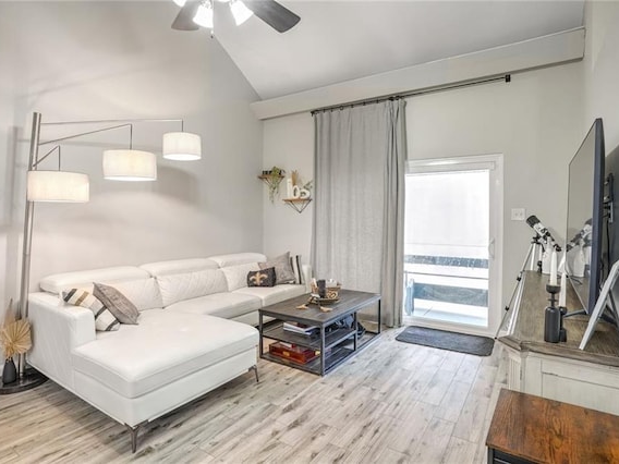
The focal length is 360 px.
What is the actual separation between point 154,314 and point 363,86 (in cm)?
343

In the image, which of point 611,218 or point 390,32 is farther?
point 390,32

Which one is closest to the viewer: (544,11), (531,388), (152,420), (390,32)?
(531,388)

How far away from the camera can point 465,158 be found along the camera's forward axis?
393 cm

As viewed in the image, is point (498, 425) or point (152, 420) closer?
point (498, 425)

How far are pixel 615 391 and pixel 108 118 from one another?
428 centimetres

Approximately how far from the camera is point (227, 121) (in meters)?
4.88

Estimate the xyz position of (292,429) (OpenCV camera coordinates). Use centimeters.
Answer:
(-10, 122, 222)

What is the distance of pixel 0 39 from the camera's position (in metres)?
2.92

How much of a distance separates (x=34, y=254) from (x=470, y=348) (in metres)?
4.09

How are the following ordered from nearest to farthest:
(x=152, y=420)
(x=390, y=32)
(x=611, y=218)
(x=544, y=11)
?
(x=611, y=218)
(x=152, y=420)
(x=544, y=11)
(x=390, y=32)

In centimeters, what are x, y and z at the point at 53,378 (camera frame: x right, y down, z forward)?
(-183, 105, 263)

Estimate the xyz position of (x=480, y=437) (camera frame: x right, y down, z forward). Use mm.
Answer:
(1016, 1223, 2107)

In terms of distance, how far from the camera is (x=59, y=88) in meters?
3.26

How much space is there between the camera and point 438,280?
13.9ft

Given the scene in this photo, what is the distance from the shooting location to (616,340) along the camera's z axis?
1.46m

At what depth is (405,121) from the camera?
4285mm

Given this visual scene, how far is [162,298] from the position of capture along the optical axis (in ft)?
11.7

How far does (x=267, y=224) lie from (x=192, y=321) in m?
2.80

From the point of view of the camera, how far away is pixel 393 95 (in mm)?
4286

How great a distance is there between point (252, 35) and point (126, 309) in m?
3.47

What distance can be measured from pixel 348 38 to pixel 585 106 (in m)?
2.47

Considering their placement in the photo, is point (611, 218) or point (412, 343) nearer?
point (611, 218)
